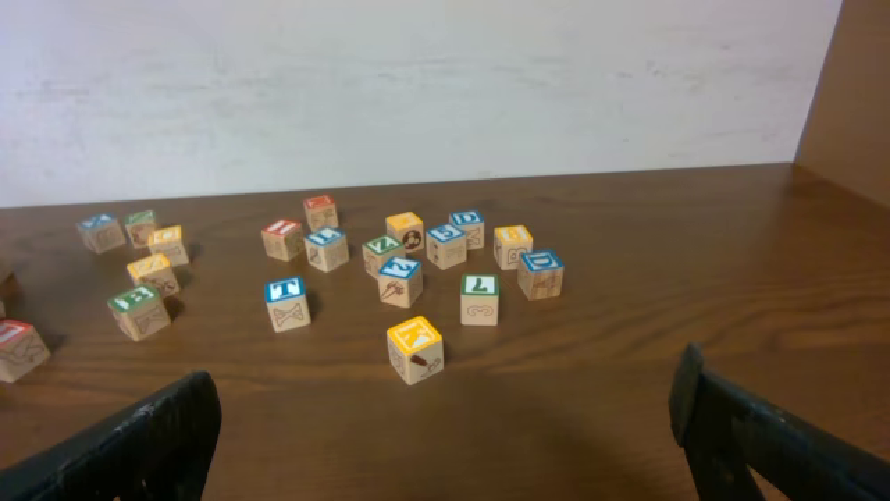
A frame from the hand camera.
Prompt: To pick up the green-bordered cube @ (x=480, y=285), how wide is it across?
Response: 29 mm.

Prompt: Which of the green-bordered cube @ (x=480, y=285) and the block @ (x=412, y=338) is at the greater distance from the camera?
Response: The green-bordered cube.

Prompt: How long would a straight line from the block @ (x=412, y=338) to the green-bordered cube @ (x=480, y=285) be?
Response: 77 mm.

